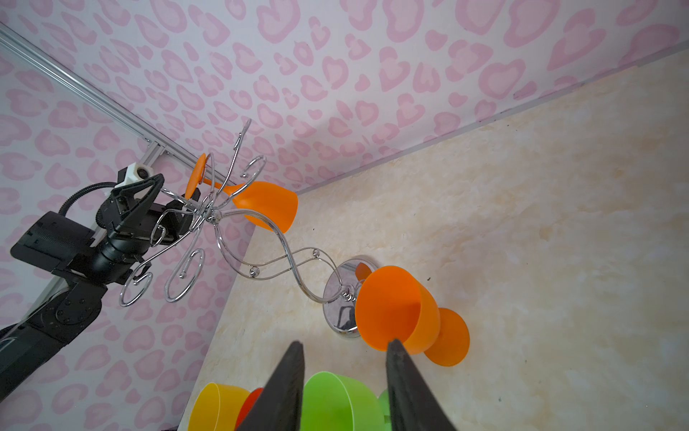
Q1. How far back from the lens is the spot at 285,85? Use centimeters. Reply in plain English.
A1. The estimated depth of the spot at 285,85 from the camera is 56.3 cm.

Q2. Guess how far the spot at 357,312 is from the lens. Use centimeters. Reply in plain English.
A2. In camera coordinates, the spot at 357,312 has a depth of 28.4 cm.

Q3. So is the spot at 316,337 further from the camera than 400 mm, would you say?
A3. yes

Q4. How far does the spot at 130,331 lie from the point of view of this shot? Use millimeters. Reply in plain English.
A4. The depth of the spot at 130,331 is 689 mm.

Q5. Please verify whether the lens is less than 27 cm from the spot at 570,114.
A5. no

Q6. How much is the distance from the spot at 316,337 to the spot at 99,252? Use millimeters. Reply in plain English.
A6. A string stretched from the spot at 316,337 to the spot at 99,252 would measure 393 mm.

